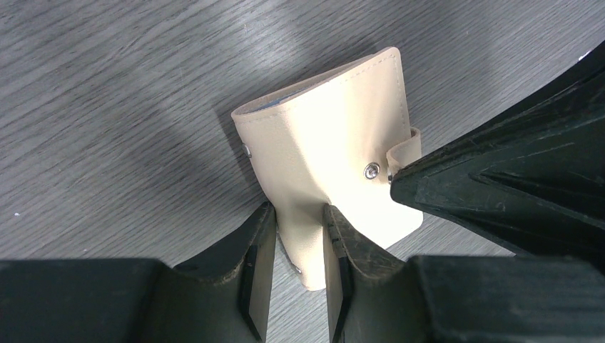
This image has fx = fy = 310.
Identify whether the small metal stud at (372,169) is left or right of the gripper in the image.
Right

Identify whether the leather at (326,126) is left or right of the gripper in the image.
Right

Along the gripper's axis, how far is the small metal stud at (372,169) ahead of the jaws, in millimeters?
13 millimeters

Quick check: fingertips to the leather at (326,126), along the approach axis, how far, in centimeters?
1.3 centimeters

